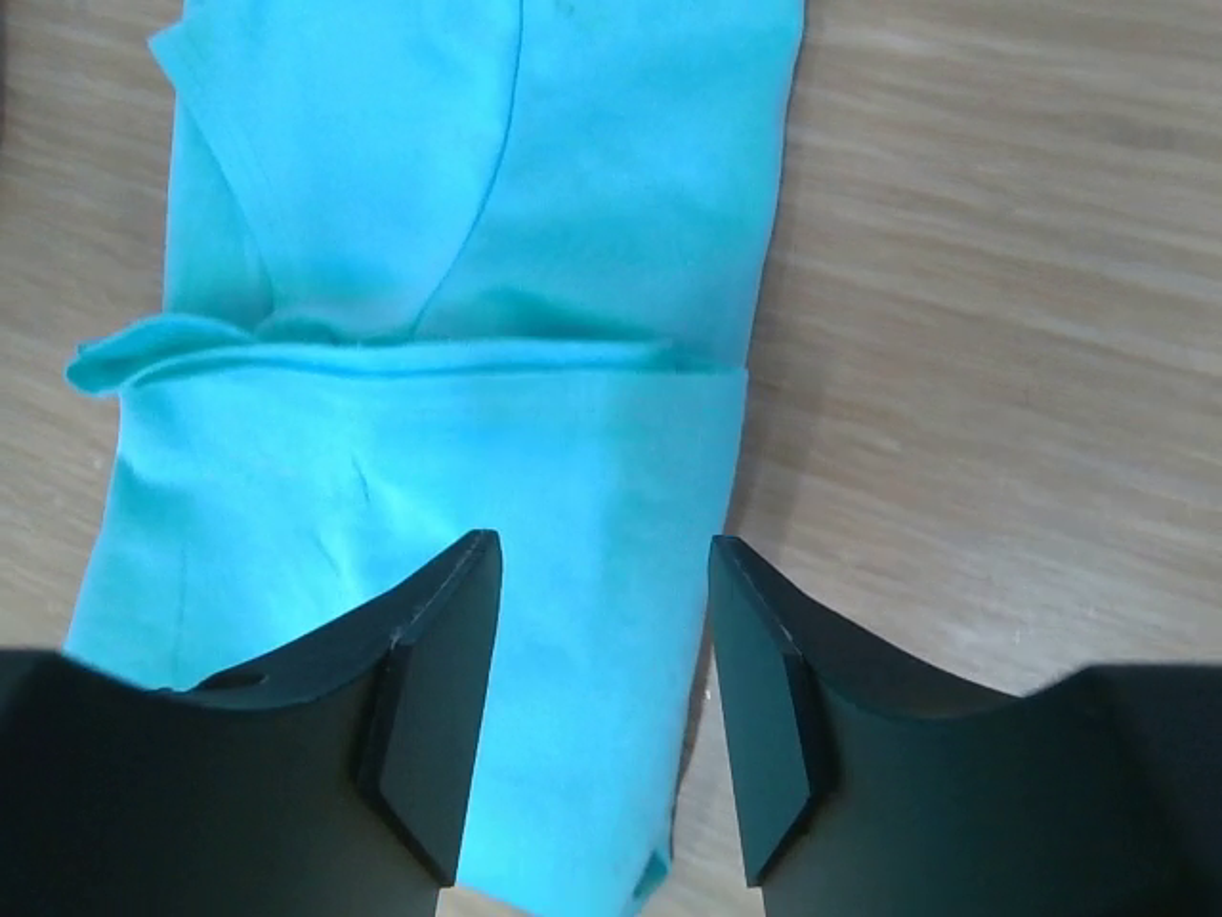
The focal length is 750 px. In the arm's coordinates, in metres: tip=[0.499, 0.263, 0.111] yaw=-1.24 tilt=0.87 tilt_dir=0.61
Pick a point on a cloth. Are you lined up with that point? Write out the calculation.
Cloth: pixel (468, 230)
Where the gripper would land if lowered vertically: (674, 512)
Error right in the image ≈ -0.067 m
Error up in the image ≈ 0.084 m
Image right, in the arm's axes = (cos(yaw), sin(yaw)) = (cos(-1.24), sin(-1.24)) = (0.325, -0.946)
Image up, in the arm's axes = (-sin(yaw), cos(yaw)) = (0.946, 0.325)
Move = error right · image right + error up · image up = -0.067 · (0.325, -0.946) + 0.084 · (0.946, 0.325) = (0.058, 0.091) m
Target = tip + move = (0.499, 0.263) + (0.058, 0.091) = (0.557, 0.354) m
Length of the move = √(0.058² + 0.091²) = 0.108 m
Lined up (within 0.02 m)? 0.108 ≥ 0.02, so no
